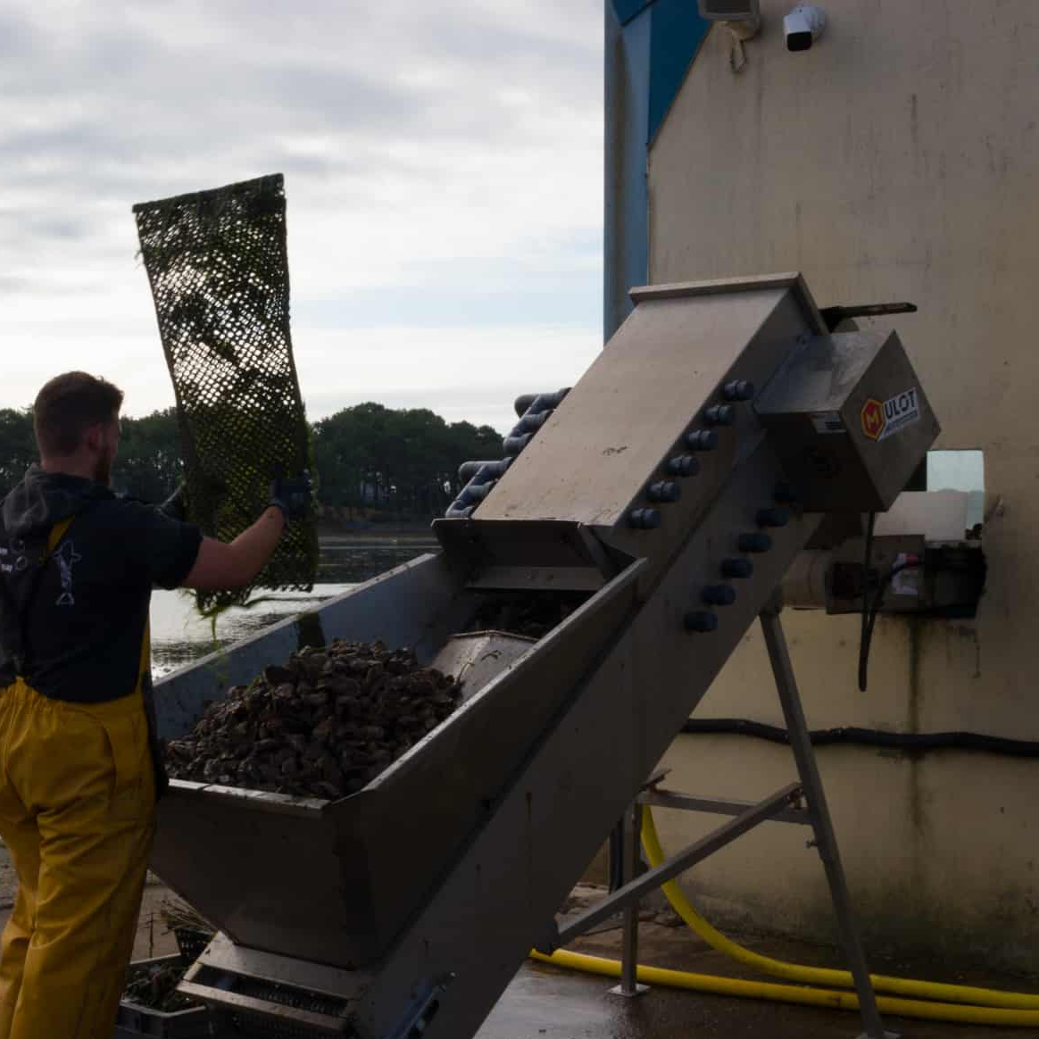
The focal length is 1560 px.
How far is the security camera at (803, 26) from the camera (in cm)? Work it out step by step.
Edges: (803, 5), (803, 51)
Real span ~ 18.8 cm
Span in pixels = 51 - 5 = 46 px
Distance from the camera = focal length * real span / span in pixels = 1560 * 18.8 / 46 = 637.6 cm
